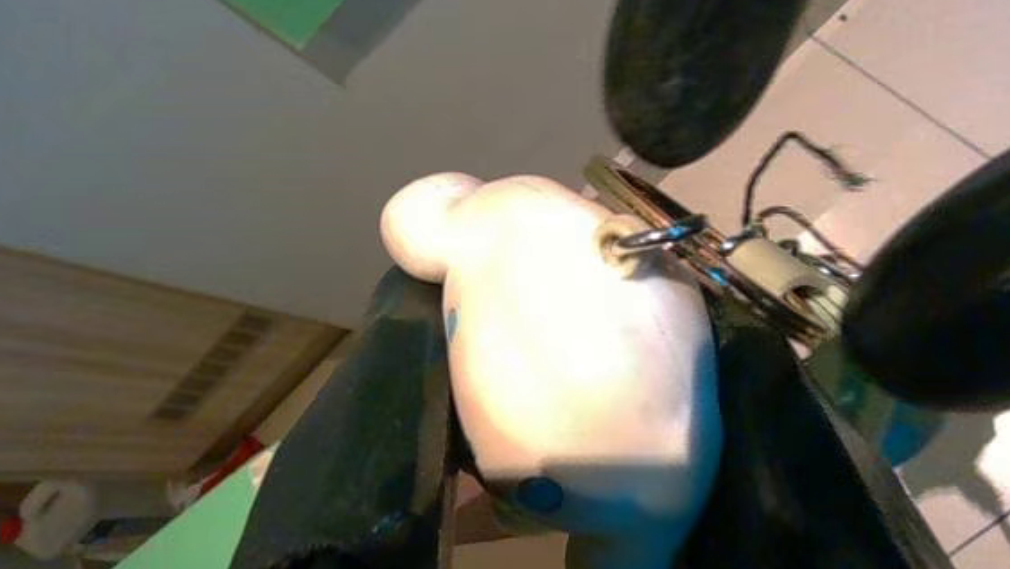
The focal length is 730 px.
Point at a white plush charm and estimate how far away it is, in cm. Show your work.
Location: (583, 363)
Edge pixels: (465, 433), (708, 332)
Size in the image = √((708 - 465)² + (433 - 332)²) = 263 px
Physical size ≈ 2.4 cm
Distance = focal length · physical size / size in the image = 730 · 2.4 / 263 = 6.7 cm
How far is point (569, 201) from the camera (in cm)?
7.2
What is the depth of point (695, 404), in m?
0.06
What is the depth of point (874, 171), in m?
0.88
